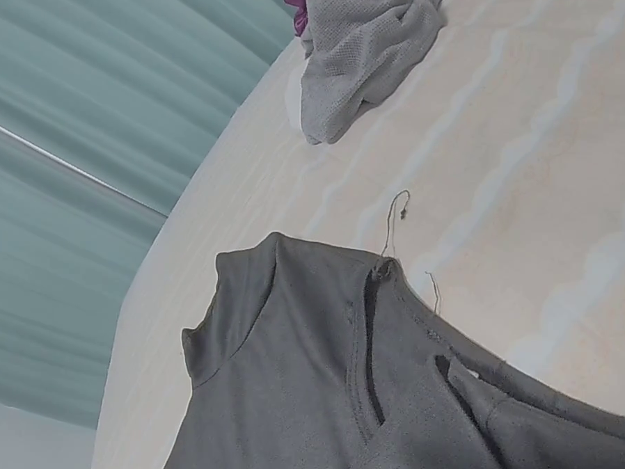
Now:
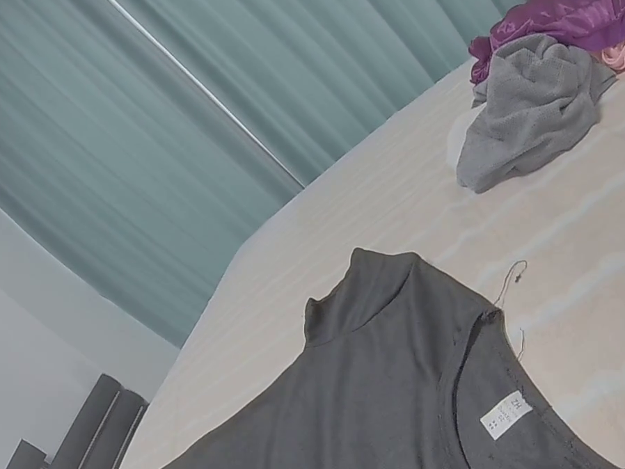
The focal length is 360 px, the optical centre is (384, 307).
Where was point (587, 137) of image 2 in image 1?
[438, 41]
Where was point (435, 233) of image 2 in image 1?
[296, 203]
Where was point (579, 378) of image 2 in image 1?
[529, 308]
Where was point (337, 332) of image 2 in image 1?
[221, 359]
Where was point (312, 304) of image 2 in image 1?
[188, 336]
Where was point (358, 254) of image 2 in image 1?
[221, 260]
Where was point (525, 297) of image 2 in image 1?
[420, 232]
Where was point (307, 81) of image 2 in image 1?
[139, 104]
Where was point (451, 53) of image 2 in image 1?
[280, 32]
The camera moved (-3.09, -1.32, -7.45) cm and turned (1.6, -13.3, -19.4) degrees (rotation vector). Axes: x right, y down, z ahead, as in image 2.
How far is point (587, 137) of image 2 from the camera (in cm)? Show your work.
Match in image 1: (438, 41)
Lens distortion: too large to triangulate
Depth ~ 34.5 cm
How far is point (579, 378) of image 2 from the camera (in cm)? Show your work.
Match in image 1: (529, 308)
Lens distortion: too large to triangulate
Depth ~ 20.3 cm
